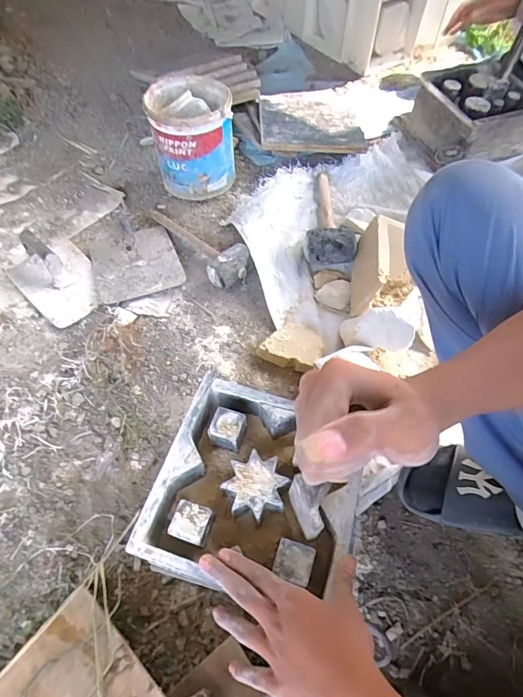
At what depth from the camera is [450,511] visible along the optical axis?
0.550 m

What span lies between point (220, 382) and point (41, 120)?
1.033 m

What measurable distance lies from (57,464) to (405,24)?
1.431 meters

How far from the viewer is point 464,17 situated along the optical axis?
3.319ft

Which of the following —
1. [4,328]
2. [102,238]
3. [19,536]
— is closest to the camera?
[19,536]

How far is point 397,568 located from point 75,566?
0.434m

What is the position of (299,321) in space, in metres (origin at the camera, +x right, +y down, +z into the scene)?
(0.071, -0.051, 0.750)

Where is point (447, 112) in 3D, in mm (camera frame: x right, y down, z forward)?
(444, -566, 971)

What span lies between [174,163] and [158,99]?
0.137m

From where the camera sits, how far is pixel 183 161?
0.855 metres

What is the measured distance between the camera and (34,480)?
606 millimetres

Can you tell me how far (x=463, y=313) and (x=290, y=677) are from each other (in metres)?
0.378

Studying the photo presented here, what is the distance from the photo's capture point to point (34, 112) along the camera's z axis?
1.130 m

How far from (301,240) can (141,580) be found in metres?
0.670

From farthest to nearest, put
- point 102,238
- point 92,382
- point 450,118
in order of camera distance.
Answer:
point 450,118, point 102,238, point 92,382

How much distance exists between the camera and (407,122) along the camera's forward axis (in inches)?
40.24

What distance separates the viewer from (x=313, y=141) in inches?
37.47

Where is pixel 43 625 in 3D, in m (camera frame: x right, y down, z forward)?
(-0.267, 0.338, 0.496)

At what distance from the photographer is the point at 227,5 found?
134.4cm

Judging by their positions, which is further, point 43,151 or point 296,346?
point 43,151

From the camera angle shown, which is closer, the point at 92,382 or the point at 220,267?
the point at 92,382

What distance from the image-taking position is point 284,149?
0.948 metres

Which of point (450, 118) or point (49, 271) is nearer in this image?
point (49, 271)
